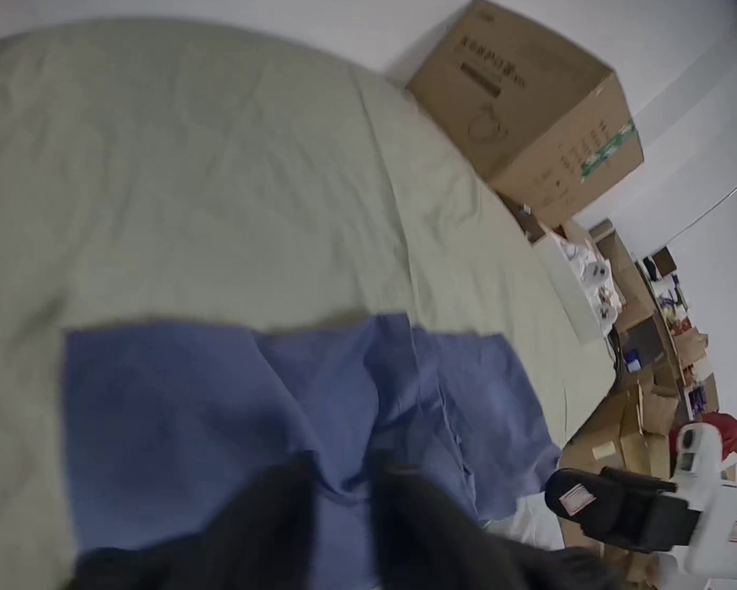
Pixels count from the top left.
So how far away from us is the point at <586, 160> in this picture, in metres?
0.709 metres
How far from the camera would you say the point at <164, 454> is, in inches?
4.7 inches
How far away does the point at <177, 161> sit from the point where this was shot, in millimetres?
232 millimetres
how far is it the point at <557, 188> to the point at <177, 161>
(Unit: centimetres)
99.4 centimetres
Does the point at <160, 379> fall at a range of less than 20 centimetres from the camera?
yes
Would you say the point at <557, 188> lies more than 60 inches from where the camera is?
no
